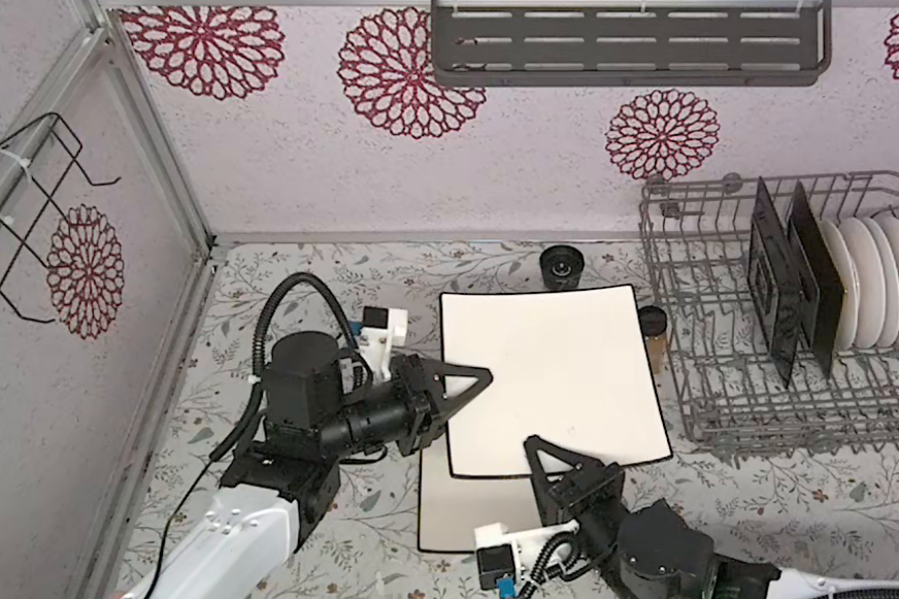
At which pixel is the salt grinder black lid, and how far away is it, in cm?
(556, 258), 104.4 cm
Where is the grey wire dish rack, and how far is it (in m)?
(830, 313), 0.950 m
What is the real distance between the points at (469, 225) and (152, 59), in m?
0.508
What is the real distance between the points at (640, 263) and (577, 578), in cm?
64.2
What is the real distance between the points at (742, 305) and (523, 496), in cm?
56.5
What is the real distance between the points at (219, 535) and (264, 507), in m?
0.042
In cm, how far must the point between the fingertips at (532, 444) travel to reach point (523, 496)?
5.3
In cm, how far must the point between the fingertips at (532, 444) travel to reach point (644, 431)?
11.0
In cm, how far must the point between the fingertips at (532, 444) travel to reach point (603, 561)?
14.3
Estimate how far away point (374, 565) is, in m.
0.898
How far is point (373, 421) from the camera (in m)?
0.704
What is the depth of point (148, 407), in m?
1.092
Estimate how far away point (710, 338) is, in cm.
109.9
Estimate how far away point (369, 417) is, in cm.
70.2
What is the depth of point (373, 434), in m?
0.707
